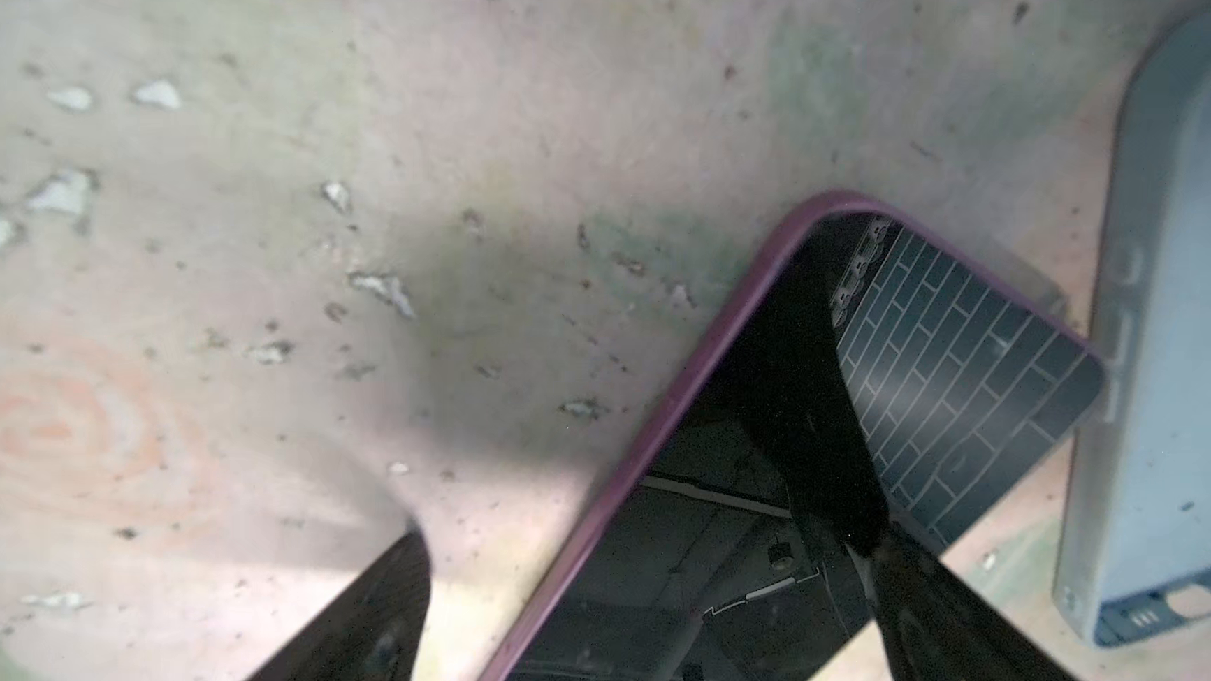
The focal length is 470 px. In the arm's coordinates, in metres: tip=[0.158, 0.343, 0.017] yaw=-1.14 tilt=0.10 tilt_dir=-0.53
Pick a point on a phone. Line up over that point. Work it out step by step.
Phone: pixel (881, 385)
Where the gripper would land: (636, 538)
Error right in the image ≈ 0.048 m
Error up in the image ≈ 0.031 m
Image right, in the arm's axes = (cos(yaw), sin(yaw)) = (cos(-1.14), sin(-1.14)) = (0.418, -0.909)
Image up, in the arm's axes = (-sin(yaw), cos(yaw)) = (0.909, 0.418)
Move = error right * image right + error up * image up = 0.048 * (0.418, -0.909) + 0.031 * (0.909, 0.418) = (0.048, -0.031) m
New position = tip + move = (0.158, 0.343) + (0.048, -0.031) = (0.206, 0.312) m
Length of the move = sqrt(0.048^2 + (-0.031)^2) = 0.057 m
Lined up before moving (within 0.02 m)? 0.057 >= 0.02, so no
